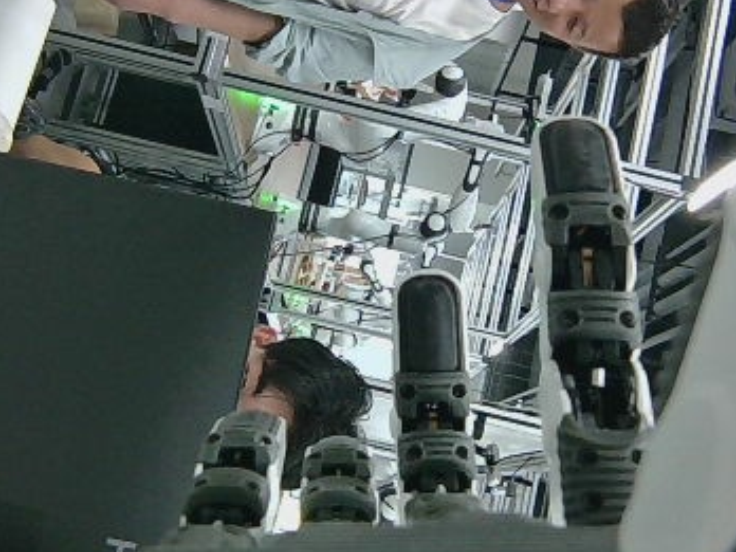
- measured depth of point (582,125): 21.4 cm
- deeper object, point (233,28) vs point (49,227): Point (233,28)
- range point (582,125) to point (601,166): 1.1 cm
